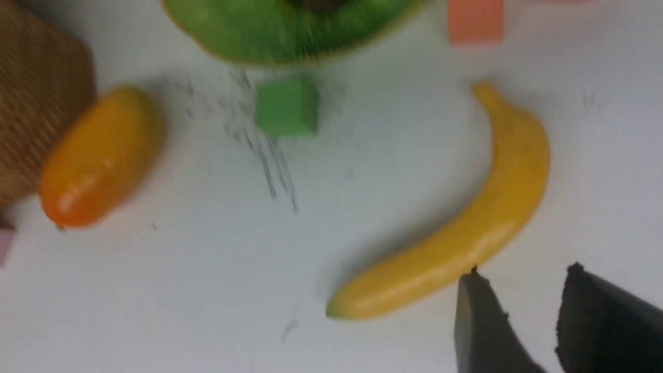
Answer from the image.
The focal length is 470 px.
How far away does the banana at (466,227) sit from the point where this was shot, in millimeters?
about 267 millimeters
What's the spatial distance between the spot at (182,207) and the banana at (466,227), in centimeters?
about 21.8 centimeters
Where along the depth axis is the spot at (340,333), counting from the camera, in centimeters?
about 31.0 centimeters
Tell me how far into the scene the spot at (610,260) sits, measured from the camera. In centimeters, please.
about 27.1 centimeters
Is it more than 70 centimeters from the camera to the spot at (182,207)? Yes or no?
no
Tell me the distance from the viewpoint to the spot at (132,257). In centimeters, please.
about 37.0 centimeters
